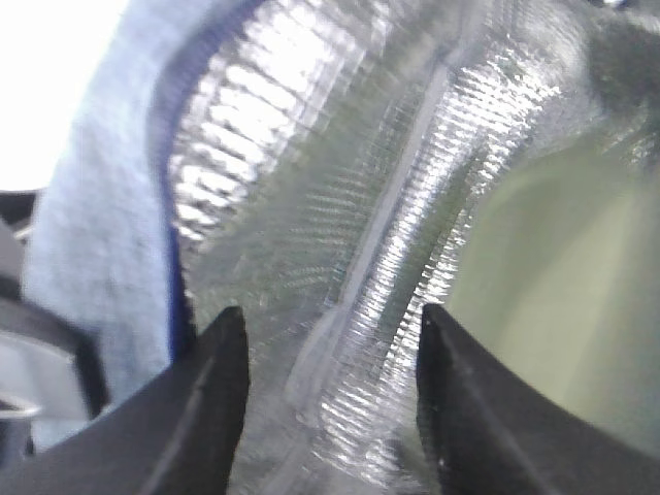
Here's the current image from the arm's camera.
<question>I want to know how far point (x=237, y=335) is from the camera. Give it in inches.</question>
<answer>4.2 in</answer>
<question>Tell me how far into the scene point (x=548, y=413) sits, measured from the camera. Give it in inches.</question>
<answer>3.0 in</answer>
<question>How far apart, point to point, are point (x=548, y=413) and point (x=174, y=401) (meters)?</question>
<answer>0.056 m</answer>
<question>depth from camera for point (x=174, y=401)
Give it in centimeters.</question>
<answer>7.7 cm</answer>
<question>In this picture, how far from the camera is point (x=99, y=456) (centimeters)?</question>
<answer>6.3 cm</answer>
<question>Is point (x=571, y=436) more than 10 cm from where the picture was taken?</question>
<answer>No</answer>
